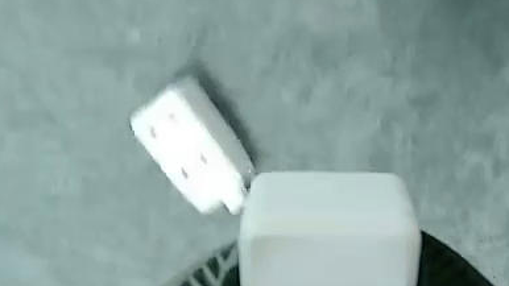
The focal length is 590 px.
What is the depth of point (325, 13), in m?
0.244
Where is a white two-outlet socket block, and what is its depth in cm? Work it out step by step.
Pixel: (181, 128)
Edge pixels: (167, 176), (230, 129)
Apparent span = sqrt((230 - 167)**2 + (176 - 129)**2) = 79 px
Actual span ~ 3.5 cm
Distance from the camera = focal length * actual span / apparent span = 590 * 3.5 / 79 = 26.1 cm
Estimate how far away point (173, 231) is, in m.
0.291
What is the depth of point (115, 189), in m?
0.297
